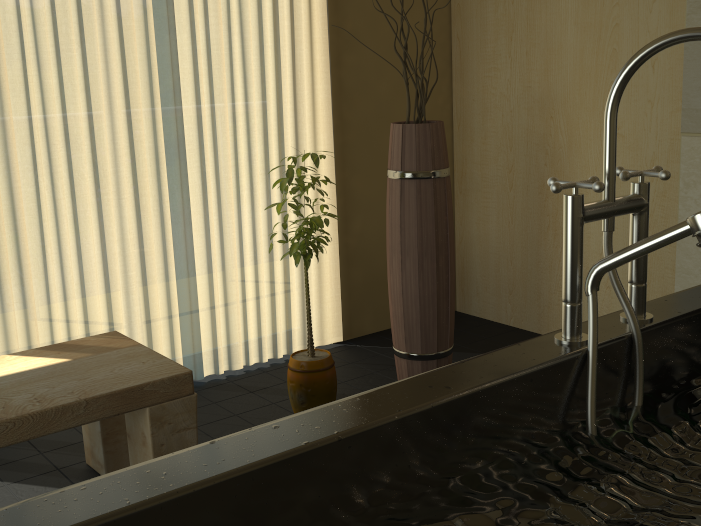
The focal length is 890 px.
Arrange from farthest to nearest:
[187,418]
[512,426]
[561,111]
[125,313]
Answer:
[561,111]
[125,313]
[187,418]
[512,426]

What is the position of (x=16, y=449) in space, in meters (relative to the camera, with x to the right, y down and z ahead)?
(-1.08, 0.60, 2.90)

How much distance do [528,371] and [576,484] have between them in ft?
0.57

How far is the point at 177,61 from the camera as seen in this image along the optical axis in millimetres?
3168

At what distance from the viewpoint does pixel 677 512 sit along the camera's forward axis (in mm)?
1055

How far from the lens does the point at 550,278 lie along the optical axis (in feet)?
12.3

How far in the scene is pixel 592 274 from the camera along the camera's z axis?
1294 millimetres

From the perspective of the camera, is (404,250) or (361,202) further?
(361,202)

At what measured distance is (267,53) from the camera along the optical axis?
11.1 feet

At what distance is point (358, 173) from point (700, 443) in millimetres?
2663

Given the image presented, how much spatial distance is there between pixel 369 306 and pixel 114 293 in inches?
47.4

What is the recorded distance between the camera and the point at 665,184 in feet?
10.6

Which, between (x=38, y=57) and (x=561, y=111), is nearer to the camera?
(x=38, y=57)

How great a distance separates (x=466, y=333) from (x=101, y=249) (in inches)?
63.9

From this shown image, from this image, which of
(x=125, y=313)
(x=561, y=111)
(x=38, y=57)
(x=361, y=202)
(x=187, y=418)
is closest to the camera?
(x=187, y=418)

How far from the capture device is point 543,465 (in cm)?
119

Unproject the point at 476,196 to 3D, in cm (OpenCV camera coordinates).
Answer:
(57, -30, 402)

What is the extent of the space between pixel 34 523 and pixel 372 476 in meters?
0.39

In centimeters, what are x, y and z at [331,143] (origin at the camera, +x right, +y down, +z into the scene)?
(-8, -49, 363)

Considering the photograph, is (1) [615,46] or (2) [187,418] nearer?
(2) [187,418]

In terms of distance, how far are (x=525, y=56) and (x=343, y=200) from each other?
37.9 inches

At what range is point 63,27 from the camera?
292cm

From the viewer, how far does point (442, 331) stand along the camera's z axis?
10.2ft
